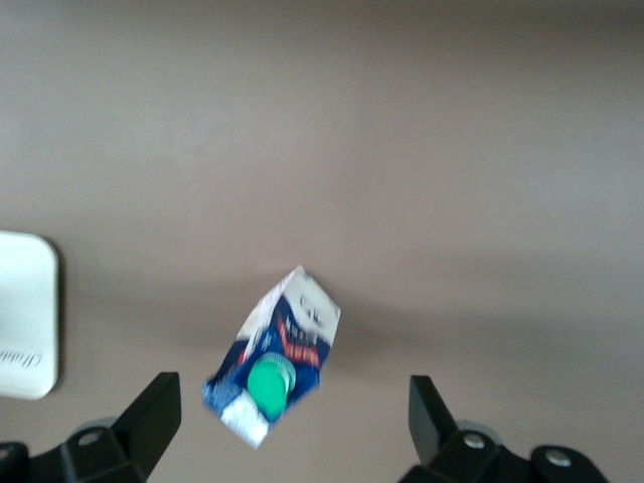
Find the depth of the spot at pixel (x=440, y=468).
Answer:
9.3cm.
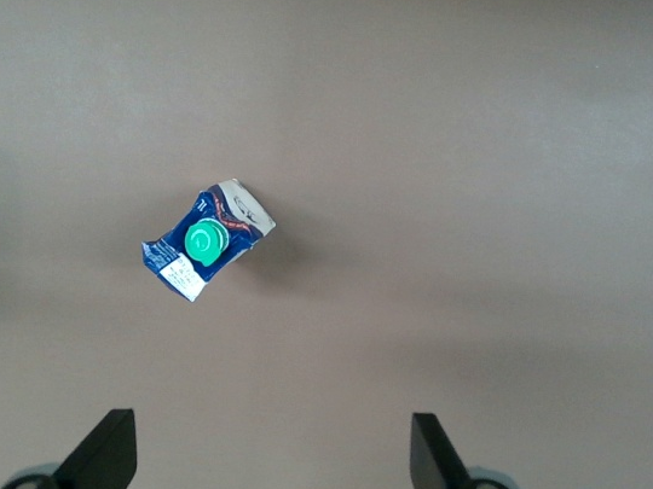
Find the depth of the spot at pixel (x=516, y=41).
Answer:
54.1cm.
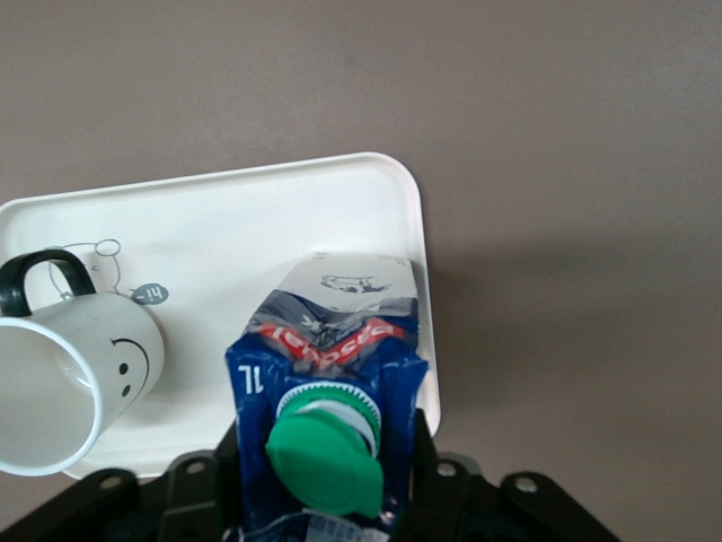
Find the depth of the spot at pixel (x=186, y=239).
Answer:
31.5cm.
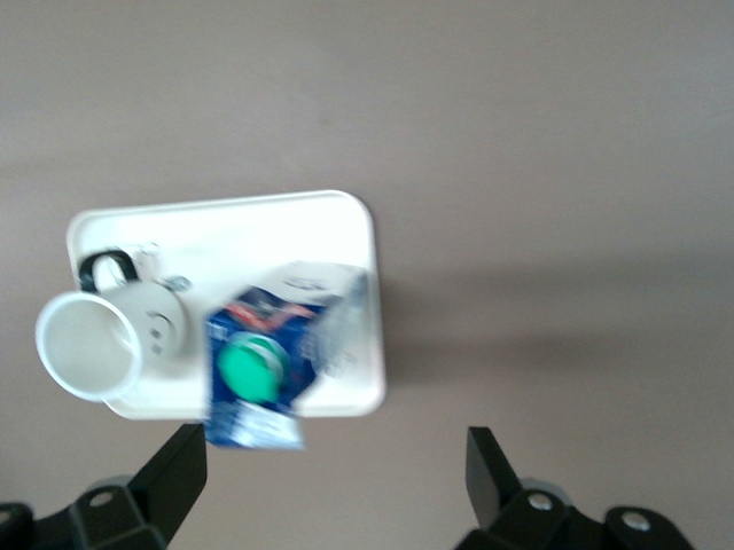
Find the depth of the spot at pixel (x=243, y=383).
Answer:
25.1cm.
